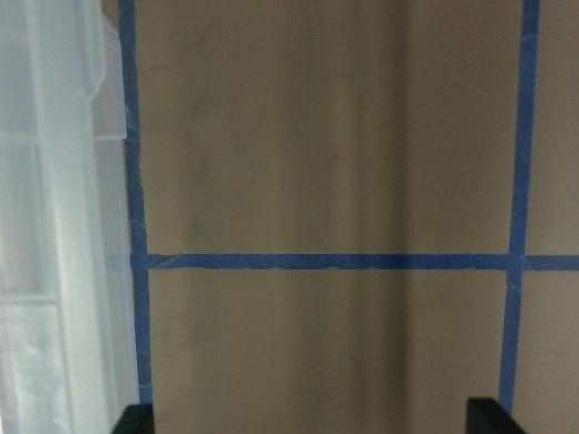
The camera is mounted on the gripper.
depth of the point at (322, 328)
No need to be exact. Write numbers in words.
thirty-three centimetres
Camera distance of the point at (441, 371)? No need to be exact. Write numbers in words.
thirty-three centimetres
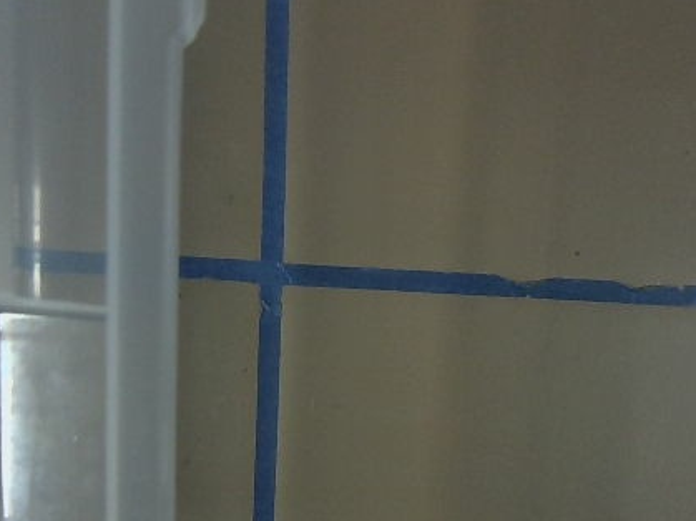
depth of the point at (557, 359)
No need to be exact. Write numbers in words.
thirty-four centimetres
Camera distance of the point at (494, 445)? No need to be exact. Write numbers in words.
thirty-five centimetres
